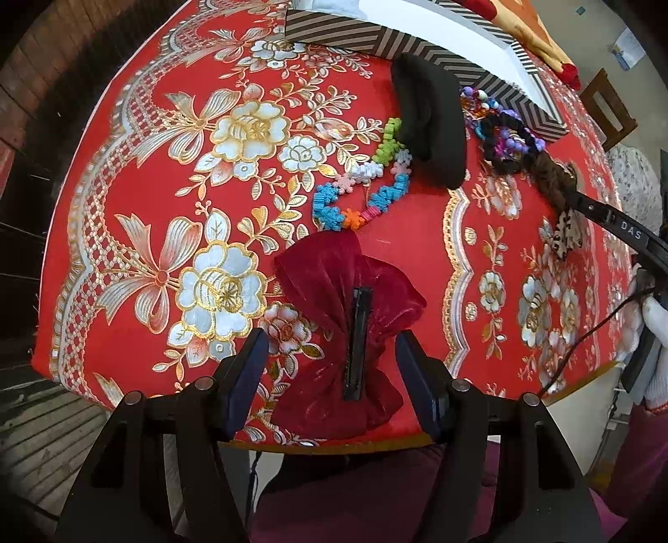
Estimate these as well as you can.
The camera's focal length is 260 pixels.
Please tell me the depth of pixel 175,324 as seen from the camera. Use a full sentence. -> Seen from the camera, pixel 175,324 lies at a depth of 12.3 cm.
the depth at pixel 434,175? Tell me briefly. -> Measured from the camera, pixel 434,175 is 13.9 cm away.
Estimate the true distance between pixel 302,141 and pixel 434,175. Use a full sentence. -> The vector from pixel 302,141 to pixel 434,175 has a length of 8.4 cm.
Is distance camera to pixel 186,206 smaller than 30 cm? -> yep
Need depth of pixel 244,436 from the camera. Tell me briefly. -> Judging by eye, pixel 244,436 is 11.0 cm from the camera.
